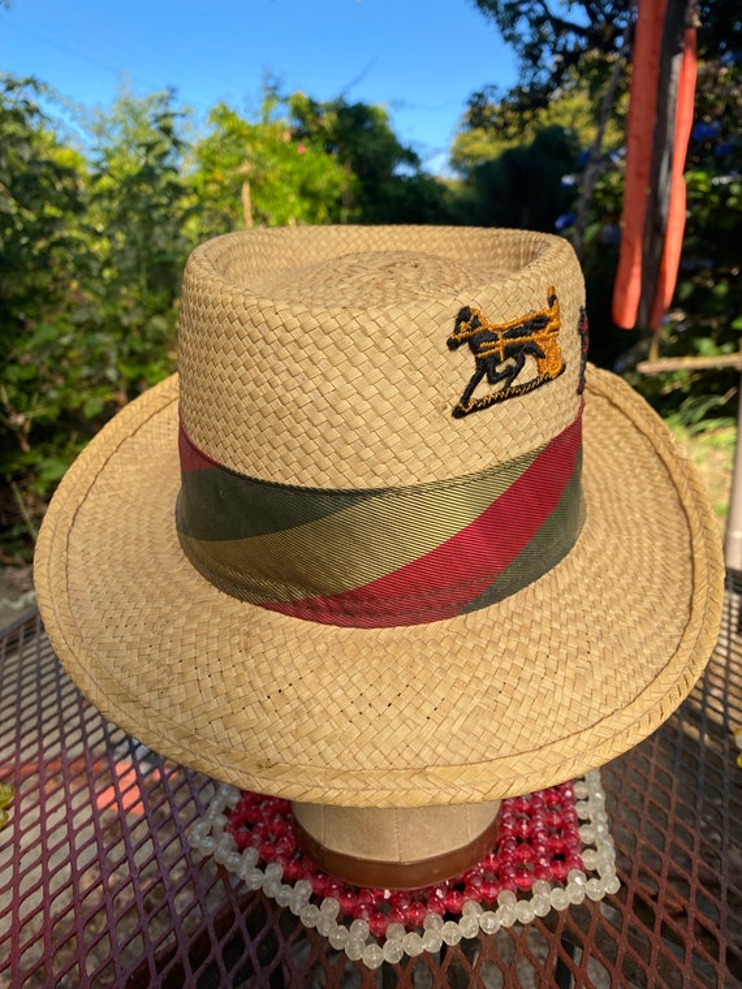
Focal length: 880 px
- deeper of the beaded doily and the straw hat: the beaded doily
- camera depth of the hat crown: 0.33 m
- the striped hat band vs the point at [46, 564] closest: the striped hat band
- the beaded doily at [439, 914]–the straw hat at [384, 528] distance: 0.23 m
- camera-to-point at [454, 394] distance: 0.34 m
- larger camera distance the point at [645, 461] or the point at [509, 350]: the point at [645, 461]
- the point at [454, 394] distance from the hat crown at [370, 352]: 0.04 m
